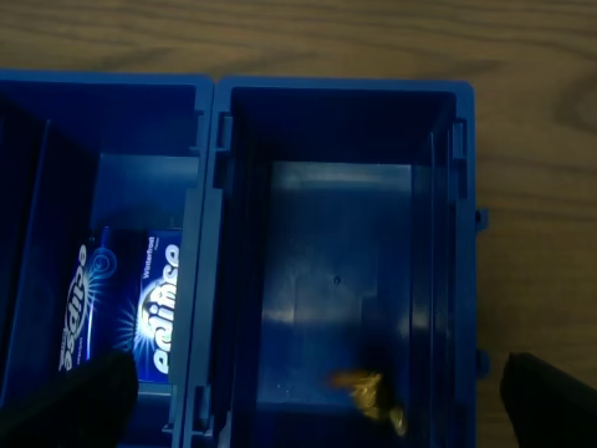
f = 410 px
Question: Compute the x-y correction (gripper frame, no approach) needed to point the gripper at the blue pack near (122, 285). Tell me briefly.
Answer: Go 99 mm left and 44 mm down.

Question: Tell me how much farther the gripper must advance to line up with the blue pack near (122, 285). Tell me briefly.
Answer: Estimated 85 mm.

